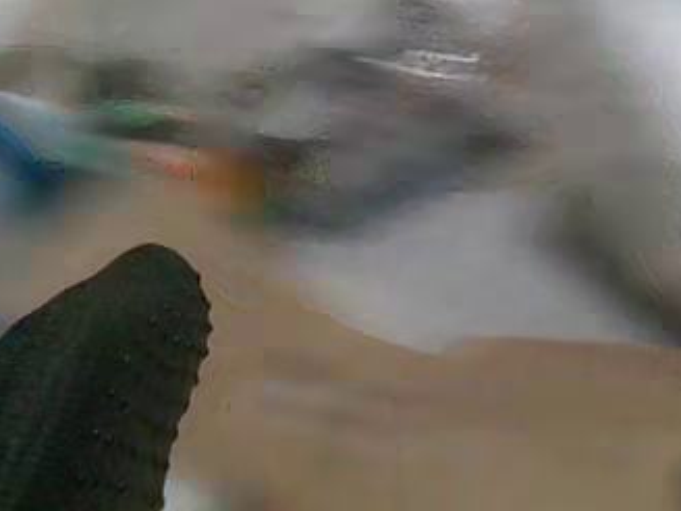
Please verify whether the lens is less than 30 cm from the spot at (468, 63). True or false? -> true
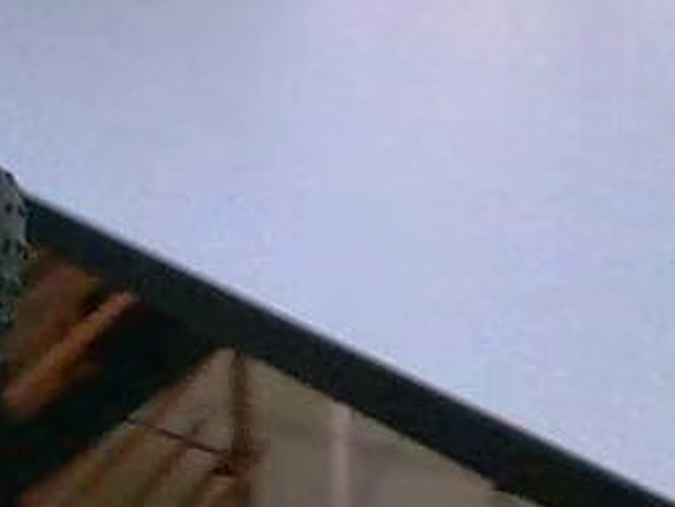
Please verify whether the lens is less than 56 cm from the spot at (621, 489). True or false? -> true
